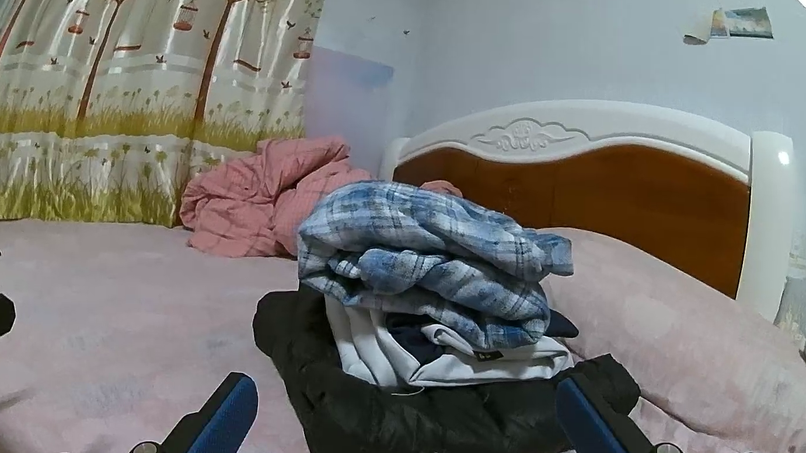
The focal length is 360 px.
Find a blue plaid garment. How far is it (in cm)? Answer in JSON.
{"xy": [393, 248], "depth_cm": 24.0}
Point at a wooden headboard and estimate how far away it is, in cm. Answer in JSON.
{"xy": [684, 187], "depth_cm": 56.7}
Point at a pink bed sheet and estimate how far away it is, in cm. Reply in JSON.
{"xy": [130, 324], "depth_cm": 35.9}
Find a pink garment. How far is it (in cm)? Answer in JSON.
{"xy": [247, 208], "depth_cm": 95.6}
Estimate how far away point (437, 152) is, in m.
1.260
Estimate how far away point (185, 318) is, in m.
0.425
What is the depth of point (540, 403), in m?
0.251
